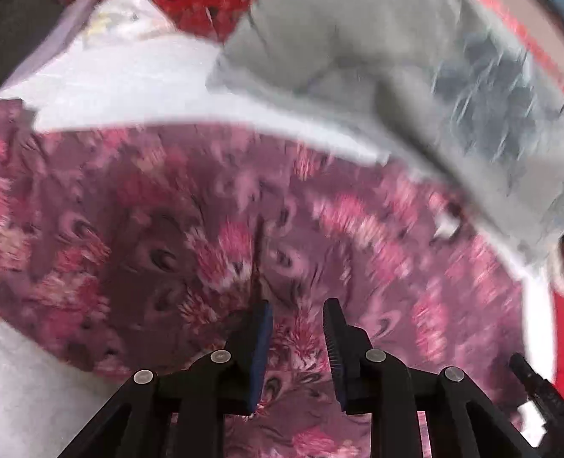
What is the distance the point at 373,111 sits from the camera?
0.775 feet

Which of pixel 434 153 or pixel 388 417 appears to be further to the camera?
pixel 434 153

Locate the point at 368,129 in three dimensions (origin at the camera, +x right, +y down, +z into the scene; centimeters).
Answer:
(8.6, -10.1, 24.1)

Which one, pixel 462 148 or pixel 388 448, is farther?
pixel 462 148

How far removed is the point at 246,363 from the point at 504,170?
13.30 inches

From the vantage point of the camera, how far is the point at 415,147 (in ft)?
0.791

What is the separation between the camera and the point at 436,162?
0.796 feet

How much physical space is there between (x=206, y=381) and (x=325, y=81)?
27.3 centimetres

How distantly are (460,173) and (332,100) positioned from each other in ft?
0.535

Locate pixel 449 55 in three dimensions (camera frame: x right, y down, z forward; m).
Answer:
(0.172, -0.183, 0.187)

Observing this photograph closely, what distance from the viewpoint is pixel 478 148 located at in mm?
228

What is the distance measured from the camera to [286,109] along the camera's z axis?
0.853 ft

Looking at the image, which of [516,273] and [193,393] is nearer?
[193,393]

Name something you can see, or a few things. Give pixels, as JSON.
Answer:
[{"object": "grey leaf-print cloth", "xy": [378, 61]}, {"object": "white textured bed cover", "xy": [5, 374]}, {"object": "maroon floral-print garment", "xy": [132, 221]}]

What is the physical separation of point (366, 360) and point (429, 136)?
0.252 m

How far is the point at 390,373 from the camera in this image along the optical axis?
6.5 centimetres

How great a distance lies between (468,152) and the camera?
0.232 metres

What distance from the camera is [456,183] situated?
9.59 inches
